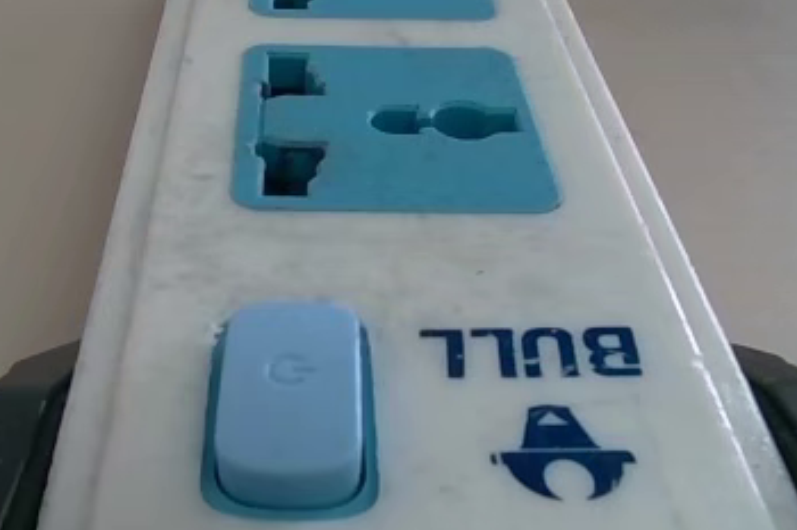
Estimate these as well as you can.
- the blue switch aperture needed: 1.1 centimeters
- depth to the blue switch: 6.5 centimeters
